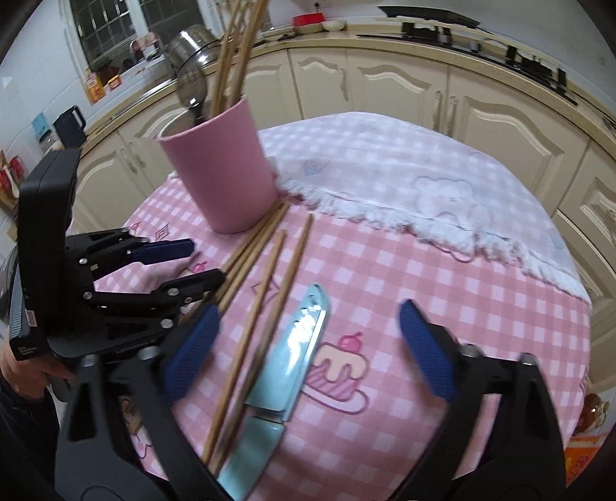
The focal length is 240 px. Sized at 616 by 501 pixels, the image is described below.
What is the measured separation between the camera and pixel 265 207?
0.220 meters

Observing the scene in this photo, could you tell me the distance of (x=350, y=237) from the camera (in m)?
0.193

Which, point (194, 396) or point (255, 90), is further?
point (255, 90)

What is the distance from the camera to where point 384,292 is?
15.9cm

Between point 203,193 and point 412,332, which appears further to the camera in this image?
point 203,193

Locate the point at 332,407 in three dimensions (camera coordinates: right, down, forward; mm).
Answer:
(13, 103, 117)

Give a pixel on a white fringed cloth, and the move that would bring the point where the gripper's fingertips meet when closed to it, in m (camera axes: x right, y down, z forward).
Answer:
(404, 181), offset (0.093, -0.092, 0.091)

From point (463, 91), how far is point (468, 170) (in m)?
0.433

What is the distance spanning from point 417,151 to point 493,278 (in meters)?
0.172

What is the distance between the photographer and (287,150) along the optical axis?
290mm

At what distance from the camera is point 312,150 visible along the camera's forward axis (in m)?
0.280

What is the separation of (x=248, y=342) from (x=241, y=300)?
3.4cm

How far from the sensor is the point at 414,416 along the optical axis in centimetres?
10.3

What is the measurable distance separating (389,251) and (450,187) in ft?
0.339

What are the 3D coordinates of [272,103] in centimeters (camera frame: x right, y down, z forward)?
(-18.8, -67.5, 105.6)

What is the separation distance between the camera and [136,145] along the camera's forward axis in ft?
2.515

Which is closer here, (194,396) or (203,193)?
(194,396)

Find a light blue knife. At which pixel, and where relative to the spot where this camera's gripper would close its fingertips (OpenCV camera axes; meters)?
(297, 355), offset (-0.009, 0.039, 0.010)

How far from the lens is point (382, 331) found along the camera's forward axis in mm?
142
